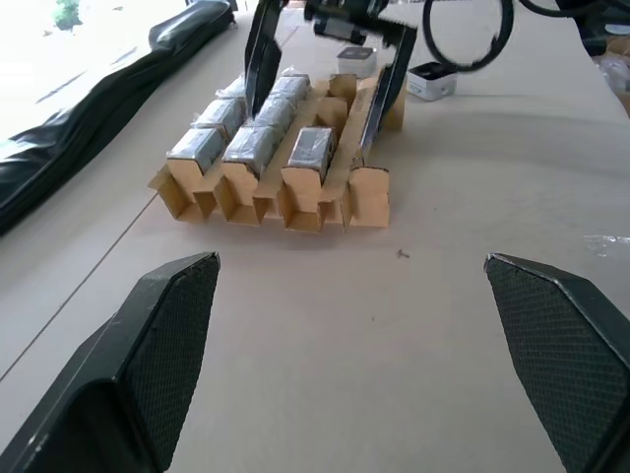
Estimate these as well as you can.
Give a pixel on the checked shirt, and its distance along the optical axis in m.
I'd need a view that shows the checked shirt, and this one doesn't.

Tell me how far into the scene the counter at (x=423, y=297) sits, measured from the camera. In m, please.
0.218 metres.

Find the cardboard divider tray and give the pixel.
(x=364, y=197)

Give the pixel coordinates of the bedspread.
I can't tell, because I don't see any bedspread.

